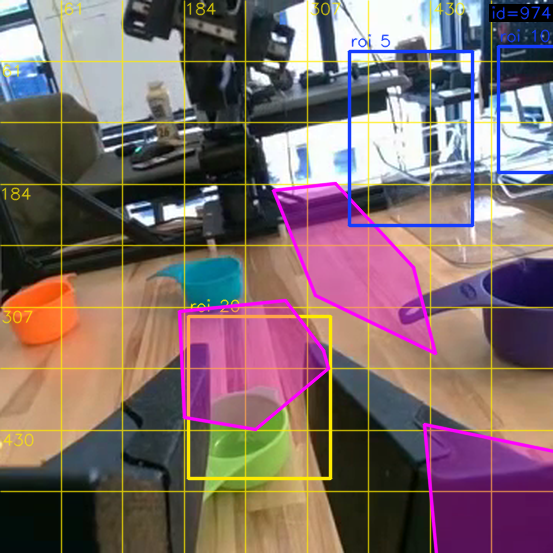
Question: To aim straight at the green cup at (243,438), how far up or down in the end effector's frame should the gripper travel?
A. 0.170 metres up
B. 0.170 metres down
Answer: B

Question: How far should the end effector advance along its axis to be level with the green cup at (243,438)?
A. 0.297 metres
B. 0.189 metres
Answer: B

